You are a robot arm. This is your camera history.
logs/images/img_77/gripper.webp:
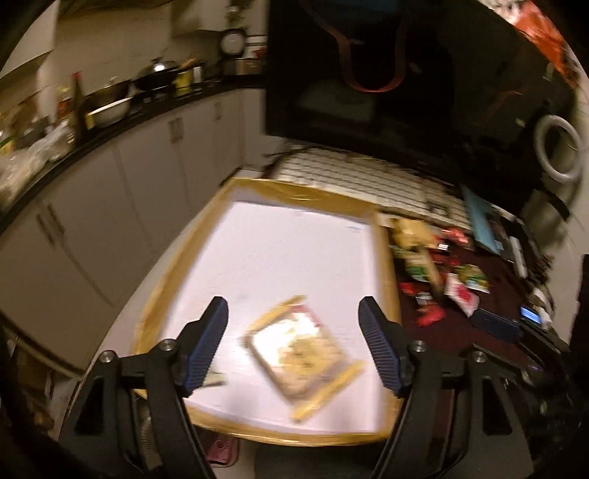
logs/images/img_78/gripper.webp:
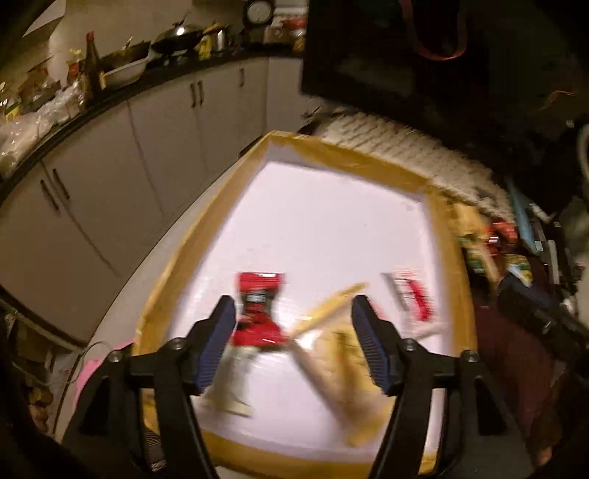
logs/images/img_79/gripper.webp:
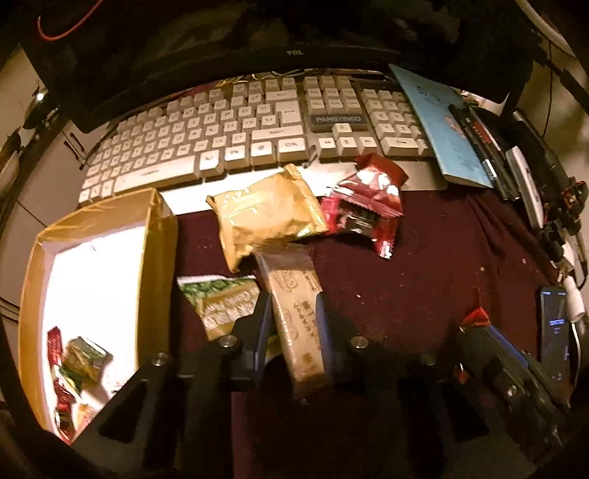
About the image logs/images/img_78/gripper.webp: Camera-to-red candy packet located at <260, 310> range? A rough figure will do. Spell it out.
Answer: Fifteen centimetres.
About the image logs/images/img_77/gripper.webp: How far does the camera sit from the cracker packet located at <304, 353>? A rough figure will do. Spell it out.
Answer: Eighteen centimetres.
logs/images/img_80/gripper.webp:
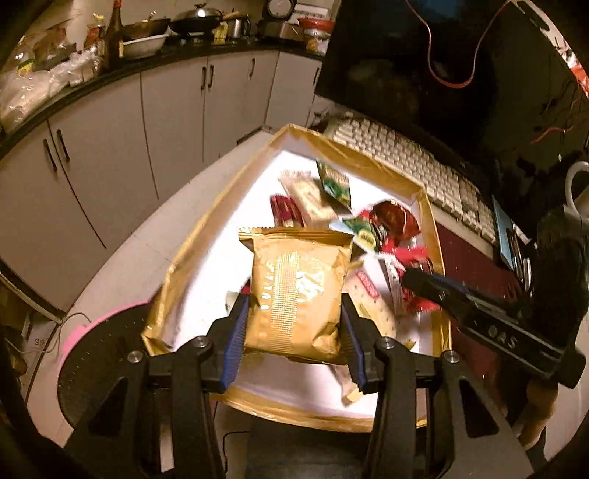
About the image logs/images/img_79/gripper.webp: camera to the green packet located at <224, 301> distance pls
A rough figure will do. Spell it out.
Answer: Twelve centimetres.
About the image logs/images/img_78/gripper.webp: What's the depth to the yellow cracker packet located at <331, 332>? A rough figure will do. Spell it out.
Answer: Fourteen centimetres.
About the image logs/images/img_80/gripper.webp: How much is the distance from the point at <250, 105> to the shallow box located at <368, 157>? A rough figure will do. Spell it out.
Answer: One hundred thirty-two centimetres.
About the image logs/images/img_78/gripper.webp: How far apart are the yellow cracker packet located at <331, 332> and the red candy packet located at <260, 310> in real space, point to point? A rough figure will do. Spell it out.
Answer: Five centimetres.
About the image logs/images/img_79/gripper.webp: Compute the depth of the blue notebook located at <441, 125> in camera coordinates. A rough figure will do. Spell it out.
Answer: Seventeen centimetres.
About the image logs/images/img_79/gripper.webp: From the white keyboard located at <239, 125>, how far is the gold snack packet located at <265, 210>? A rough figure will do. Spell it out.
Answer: Eleven centimetres.
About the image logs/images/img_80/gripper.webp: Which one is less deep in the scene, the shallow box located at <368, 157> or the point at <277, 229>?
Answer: The point at <277, 229>.
